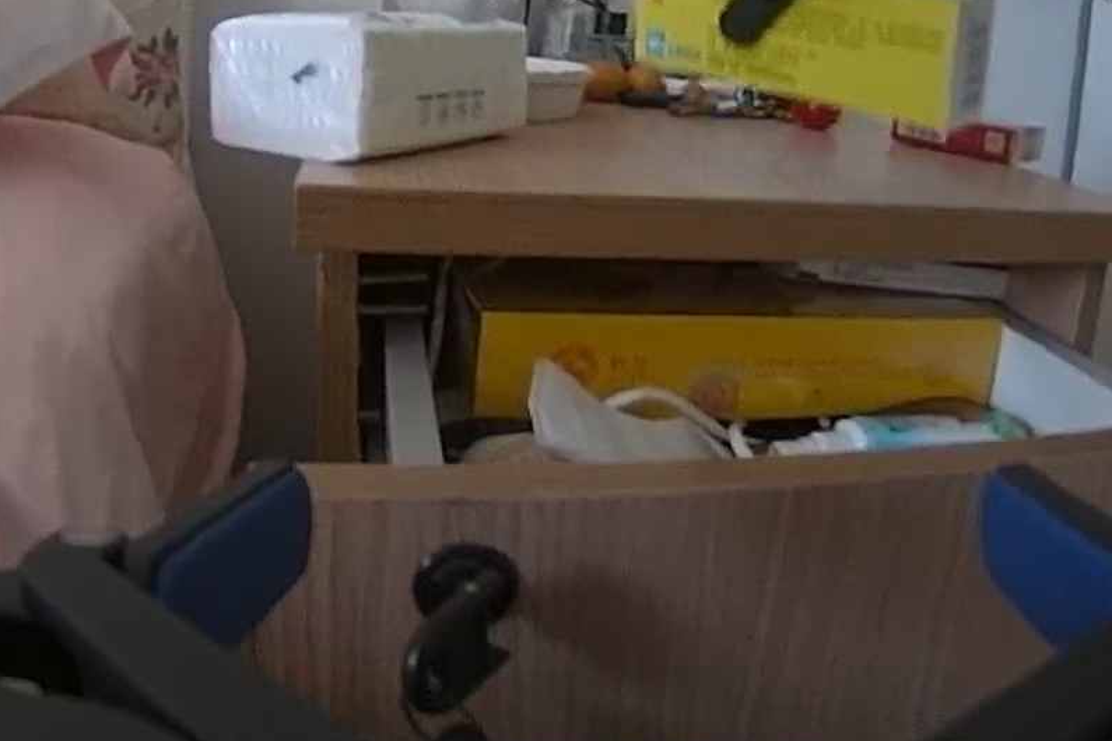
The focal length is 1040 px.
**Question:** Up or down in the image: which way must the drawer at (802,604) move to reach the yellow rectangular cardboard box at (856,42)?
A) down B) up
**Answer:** B) up

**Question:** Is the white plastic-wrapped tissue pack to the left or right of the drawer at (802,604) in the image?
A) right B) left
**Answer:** B) left

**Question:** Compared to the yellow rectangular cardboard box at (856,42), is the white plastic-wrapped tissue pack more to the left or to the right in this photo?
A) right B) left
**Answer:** B) left

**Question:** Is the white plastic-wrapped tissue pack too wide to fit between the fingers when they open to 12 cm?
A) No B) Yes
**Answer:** A) No

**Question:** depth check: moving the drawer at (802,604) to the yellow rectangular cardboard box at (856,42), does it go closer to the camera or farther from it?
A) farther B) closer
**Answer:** A) farther

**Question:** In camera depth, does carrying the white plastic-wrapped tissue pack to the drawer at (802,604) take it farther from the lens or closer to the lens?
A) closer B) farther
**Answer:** A) closer

